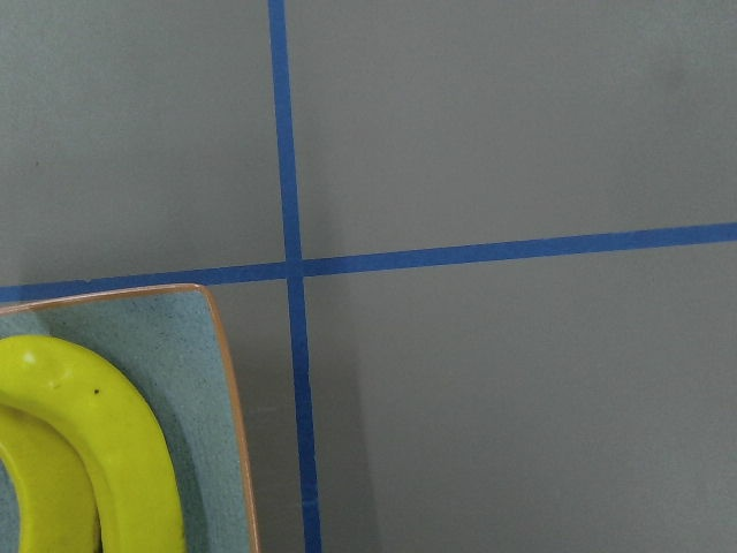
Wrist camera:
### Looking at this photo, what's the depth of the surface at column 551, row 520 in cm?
30.1 centimetres

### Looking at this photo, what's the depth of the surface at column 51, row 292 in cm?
34.3 centimetres

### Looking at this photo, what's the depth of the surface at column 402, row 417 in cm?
31.3 centimetres

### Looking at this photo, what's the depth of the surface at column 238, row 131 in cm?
33.0 centimetres

